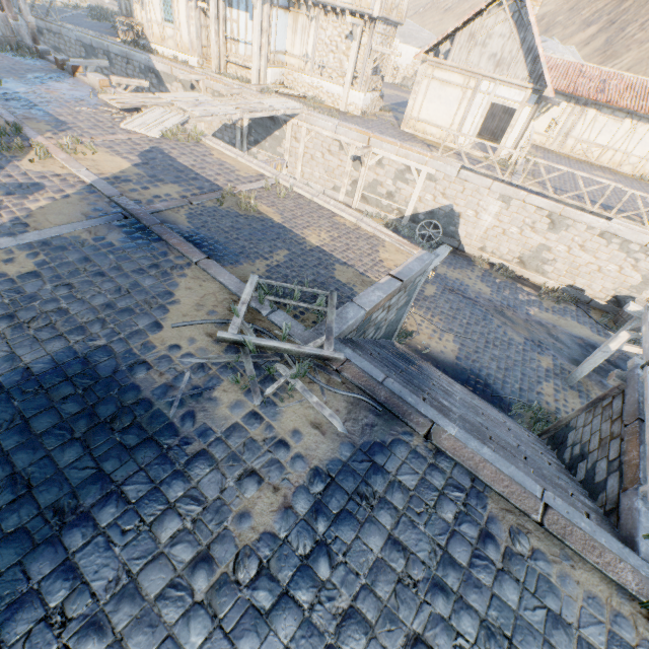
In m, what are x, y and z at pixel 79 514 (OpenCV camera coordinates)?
(-2.18, 1.69, 2.89)

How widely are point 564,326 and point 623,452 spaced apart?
938 centimetres

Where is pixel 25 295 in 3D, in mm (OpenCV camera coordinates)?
(-4174, -404, 4535)

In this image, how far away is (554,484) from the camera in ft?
15.1

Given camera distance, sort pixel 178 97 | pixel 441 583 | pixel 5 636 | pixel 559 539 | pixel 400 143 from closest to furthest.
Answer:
pixel 5 636 < pixel 441 583 < pixel 559 539 < pixel 178 97 < pixel 400 143

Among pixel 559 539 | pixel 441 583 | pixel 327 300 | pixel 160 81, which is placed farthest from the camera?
pixel 160 81

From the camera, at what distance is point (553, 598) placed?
3117mm

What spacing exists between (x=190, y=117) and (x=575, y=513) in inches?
554

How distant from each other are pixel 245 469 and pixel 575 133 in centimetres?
2795

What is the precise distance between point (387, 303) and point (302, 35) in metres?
18.3

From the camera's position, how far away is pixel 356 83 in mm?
17281

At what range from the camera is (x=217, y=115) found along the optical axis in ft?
39.5

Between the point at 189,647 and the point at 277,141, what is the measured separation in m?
19.2

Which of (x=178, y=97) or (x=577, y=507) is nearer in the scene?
(x=577, y=507)

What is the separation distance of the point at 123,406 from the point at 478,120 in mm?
18693

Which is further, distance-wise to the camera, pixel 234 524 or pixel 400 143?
pixel 400 143

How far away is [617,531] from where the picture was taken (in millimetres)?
4078

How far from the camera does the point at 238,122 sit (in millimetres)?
17438

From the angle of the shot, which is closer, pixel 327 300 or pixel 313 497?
pixel 313 497

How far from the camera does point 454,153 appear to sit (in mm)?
15719

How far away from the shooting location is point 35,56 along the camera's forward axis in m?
13.6

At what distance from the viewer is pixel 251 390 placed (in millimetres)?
4062

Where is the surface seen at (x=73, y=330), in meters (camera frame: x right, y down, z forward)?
(-3.31, 0.07, 4.27)
